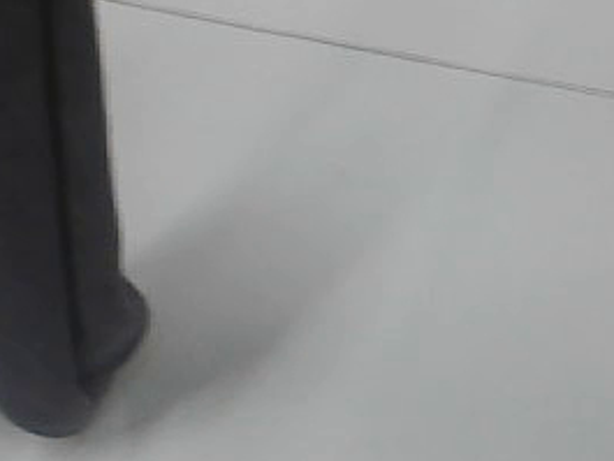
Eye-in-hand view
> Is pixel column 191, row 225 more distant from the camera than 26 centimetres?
Yes.
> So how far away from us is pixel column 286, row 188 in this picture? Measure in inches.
Depth: 23.5 inches.
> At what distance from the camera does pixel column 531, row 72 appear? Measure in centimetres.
Approximately 65.3 centimetres.
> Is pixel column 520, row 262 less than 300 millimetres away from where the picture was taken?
No.
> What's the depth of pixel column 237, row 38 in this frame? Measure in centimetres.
About 69.9 centimetres from the camera.
